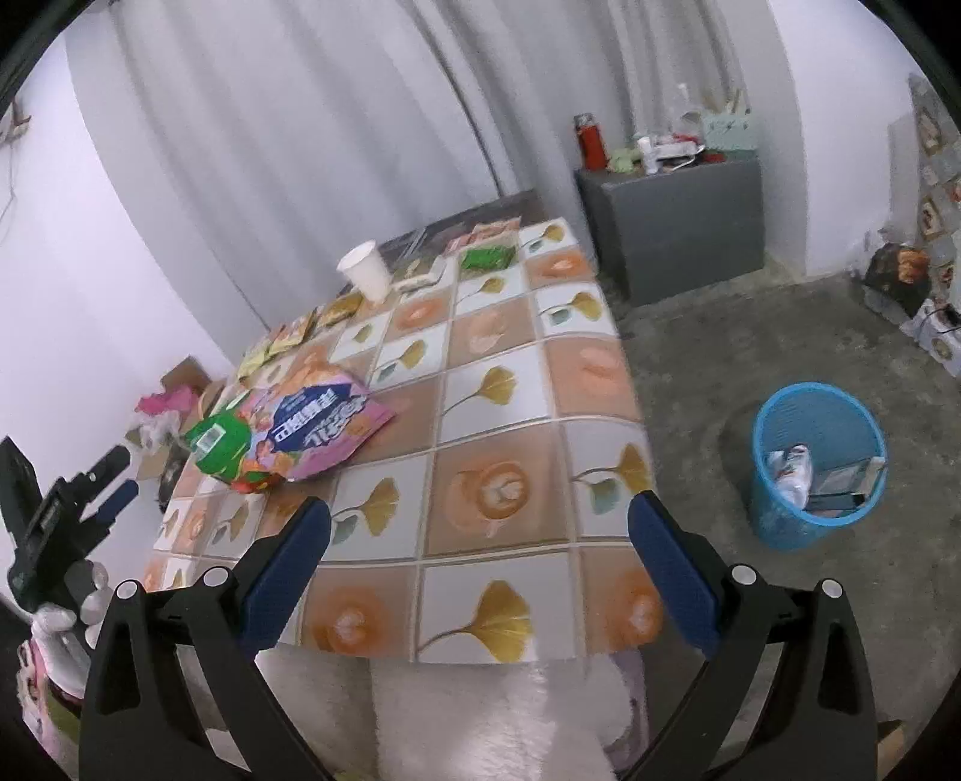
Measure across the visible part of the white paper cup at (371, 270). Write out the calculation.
True size ≈ 6.1 cm
Opposite edges: (355, 286), (383, 259)
Size in the image = √((383 − 355)² + (286 − 259)²) = 39 px
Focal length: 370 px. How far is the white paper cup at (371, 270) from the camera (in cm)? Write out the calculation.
Distance from the camera = focal length × true size / size in the image = 370 × 6.1 / 39 = 57.9 cm
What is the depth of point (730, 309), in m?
0.907
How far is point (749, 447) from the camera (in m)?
0.623
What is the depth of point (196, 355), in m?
1.188
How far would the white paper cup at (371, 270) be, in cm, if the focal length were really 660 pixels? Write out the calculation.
Distance from the camera = focal length × true size / size in the image = 660 × 6.1 / 39 = 103.2 cm
